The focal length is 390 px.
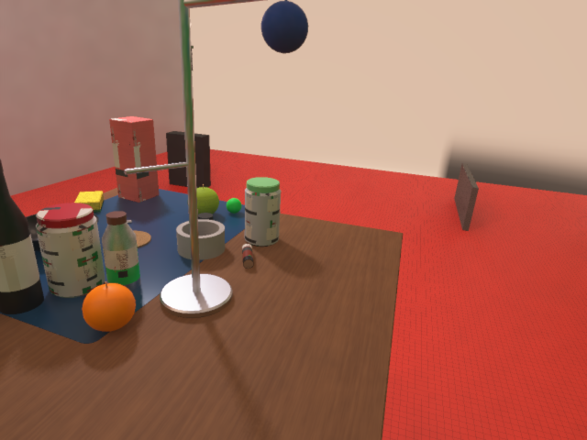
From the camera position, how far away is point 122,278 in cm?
65.4

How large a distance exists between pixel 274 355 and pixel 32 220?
0.623 meters

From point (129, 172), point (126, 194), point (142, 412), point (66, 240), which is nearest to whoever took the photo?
point (142, 412)

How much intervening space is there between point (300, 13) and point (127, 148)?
28.41 inches

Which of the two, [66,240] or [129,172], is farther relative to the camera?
[66,240]

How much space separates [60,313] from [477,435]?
4.951 feet

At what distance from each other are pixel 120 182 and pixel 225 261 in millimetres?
477

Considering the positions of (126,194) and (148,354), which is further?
(126,194)

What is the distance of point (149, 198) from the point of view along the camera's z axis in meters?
1.095

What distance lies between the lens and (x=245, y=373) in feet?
1.677

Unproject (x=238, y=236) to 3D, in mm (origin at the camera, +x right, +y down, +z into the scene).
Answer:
(-125, 37, 903)

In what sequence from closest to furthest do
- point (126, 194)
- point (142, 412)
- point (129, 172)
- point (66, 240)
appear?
point (142, 412) → point (129, 172) → point (66, 240) → point (126, 194)

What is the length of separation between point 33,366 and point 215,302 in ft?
0.820

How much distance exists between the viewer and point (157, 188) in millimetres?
1116

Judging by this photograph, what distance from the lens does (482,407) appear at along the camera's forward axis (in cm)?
159.4

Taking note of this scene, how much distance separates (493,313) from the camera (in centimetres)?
221.4

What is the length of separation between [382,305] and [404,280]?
1928mm

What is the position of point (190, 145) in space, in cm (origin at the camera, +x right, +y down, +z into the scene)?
(-14.7, -10.7, 56.0)

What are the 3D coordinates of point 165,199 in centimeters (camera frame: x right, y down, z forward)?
(-35.8, -5.8, 110.1)

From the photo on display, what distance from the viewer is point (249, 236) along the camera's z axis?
0.850 m

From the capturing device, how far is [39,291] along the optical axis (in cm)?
61.9

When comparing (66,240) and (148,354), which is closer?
(148,354)

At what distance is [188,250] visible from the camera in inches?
30.72
